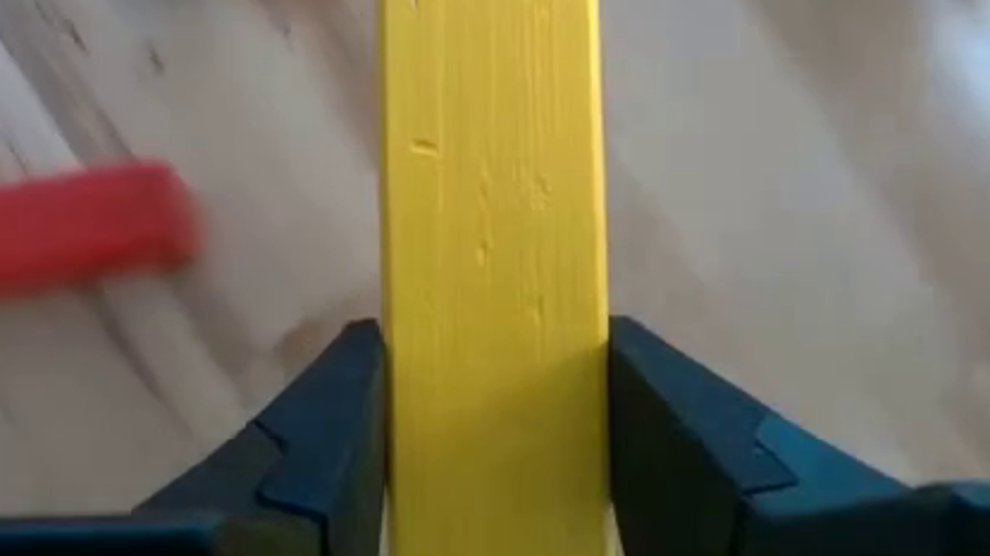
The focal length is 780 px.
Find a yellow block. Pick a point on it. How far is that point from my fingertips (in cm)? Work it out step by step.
Where the fingertips would meet: pixel (489, 353), depth: about 10.9 cm
Yellow block: pixel (497, 318), depth: about 10.2 cm
Ahead = object depth - fingertip depth = 10.2 - 10.9 = -0.7 cm
Right of the fingertips: about 0.0 cm
Down from the fingertips: about -0.6 cm
Distance = sqrt(ahead^2 + right^2 + down^2) = sqrt((-0.7)^2 + 0.0^2 + (-0.6)^2) = 0.9 cm
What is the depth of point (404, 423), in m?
0.10
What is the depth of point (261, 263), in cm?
14.7
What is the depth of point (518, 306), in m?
0.10
